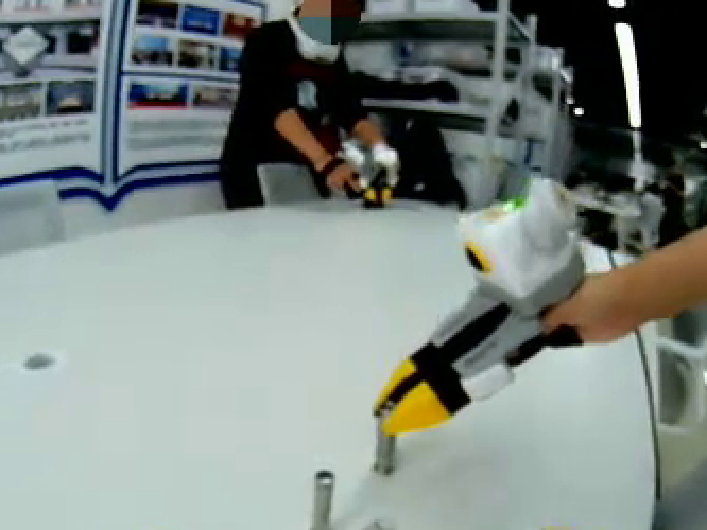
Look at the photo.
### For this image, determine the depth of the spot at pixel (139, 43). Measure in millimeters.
1968 mm

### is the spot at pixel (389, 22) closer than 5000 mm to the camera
Yes

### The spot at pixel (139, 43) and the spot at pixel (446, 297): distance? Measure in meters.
2.152 m

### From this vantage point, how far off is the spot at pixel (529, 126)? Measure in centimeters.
310.3 cm

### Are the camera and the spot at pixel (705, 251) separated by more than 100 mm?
Yes

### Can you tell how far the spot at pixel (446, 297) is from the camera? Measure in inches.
29.6 in

